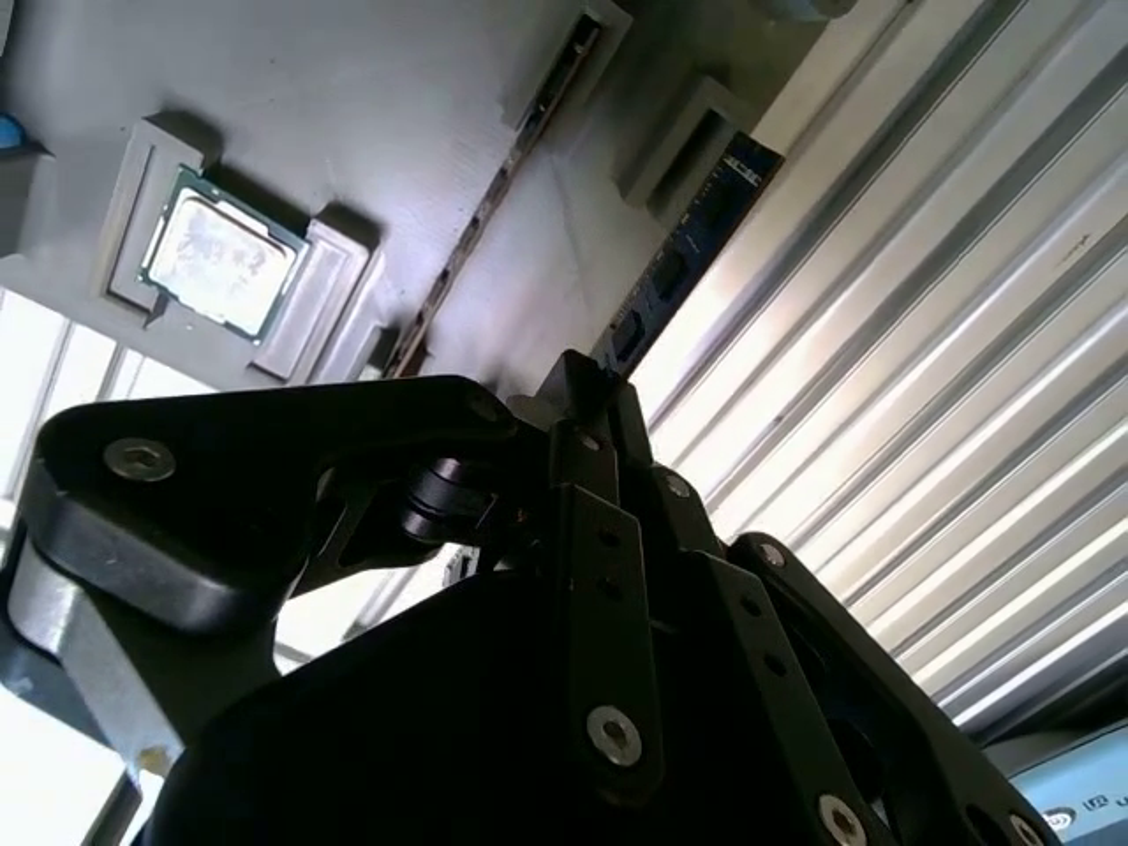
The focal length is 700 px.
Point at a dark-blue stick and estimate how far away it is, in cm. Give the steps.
Position in the image: (688, 247)
Opposite edges: (607, 366), (761, 144)
Span in pixels = sqrt((761 - 607)^2 + (366 - 144)^2) = 270 px
Physical span: about 5.2 cm
Distance from the camera = focal length * physical span / span in pixels = 700 * 5.2 / 270 = 13.5 cm
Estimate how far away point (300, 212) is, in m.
0.193
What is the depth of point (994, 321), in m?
0.222
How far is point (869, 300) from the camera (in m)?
0.219
